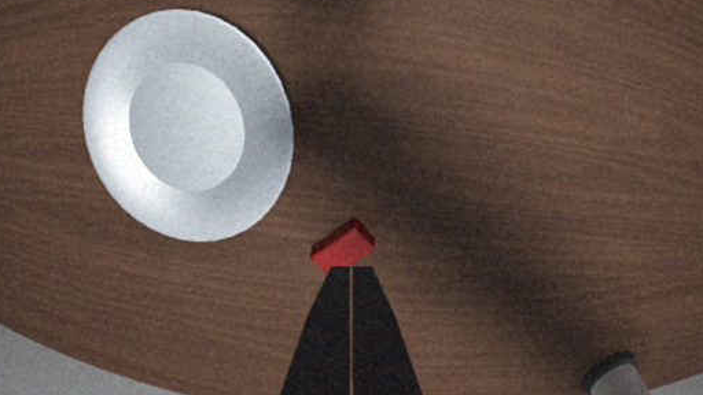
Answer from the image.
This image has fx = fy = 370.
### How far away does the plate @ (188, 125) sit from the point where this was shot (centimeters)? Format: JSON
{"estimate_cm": 26.7}

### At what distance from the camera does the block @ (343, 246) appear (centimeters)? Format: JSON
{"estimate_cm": 29.0}

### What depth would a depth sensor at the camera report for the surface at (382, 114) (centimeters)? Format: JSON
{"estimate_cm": 26.4}

